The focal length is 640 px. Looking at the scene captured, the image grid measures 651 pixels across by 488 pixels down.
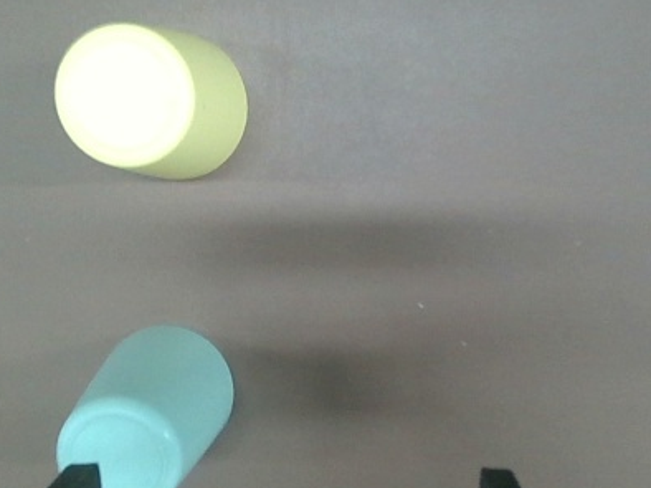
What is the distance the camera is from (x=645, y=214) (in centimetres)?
33.6

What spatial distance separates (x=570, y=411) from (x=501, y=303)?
75 millimetres

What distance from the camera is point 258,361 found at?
1.170ft

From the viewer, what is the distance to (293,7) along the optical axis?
32.5cm

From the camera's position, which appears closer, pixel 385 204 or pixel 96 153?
pixel 96 153

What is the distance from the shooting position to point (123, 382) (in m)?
0.296

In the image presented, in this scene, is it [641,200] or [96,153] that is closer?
[96,153]

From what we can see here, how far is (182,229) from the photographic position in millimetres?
345

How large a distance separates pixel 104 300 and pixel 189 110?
0.471 feet

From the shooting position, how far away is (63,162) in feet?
1.120

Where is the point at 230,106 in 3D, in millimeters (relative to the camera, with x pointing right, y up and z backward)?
(-45, 65, -307)

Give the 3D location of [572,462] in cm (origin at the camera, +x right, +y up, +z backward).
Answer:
(14.2, -12.5, -36.0)

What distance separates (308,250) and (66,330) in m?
0.142

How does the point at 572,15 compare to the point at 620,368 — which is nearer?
the point at 572,15

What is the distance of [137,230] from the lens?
0.346 meters

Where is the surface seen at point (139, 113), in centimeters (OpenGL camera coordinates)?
(-7.4, 5.2, -25.6)

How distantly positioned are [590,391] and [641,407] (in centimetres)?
3.1

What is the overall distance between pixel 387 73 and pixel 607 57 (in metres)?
0.113

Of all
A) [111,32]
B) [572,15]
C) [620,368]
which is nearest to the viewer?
[111,32]

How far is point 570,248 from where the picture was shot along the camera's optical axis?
1.117 ft

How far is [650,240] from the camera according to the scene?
33.8 centimetres

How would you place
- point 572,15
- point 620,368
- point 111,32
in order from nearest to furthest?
point 111,32 → point 572,15 → point 620,368

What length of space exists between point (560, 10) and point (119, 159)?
227 millimetres
